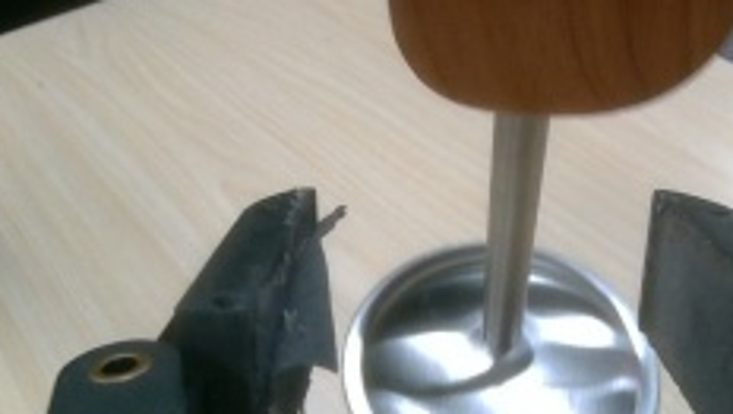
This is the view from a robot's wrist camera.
Please determine how far apart the spot at 219,399 and the spot at 576,380 are. Use inches. No need to be exact. Use a full sentence.
Answer:
As the crow flies, the spot at 219,399 to the spot at 576,380 is 11 inches.
Find the depth of the spot at 706,77. Use inches. No need to be exact. Use a full sentence.
Answer:
Measured from the camera, the spot at 706,77 is 19 inches away.
Can you see whether the spot at 219,399 or the spot at 576,380 is farther from the camera? Use a full sentence.
Answer:
Of the spot at 219,399 and the spot at 576,380, the camera is farther from the spot at 576,380.
Distance of the spot at 20,248 from the lens? Use inches. No need to be exact. Use a full sentence.
Answer:
The range from the camera to the spot at 20,248 is 16 inches.
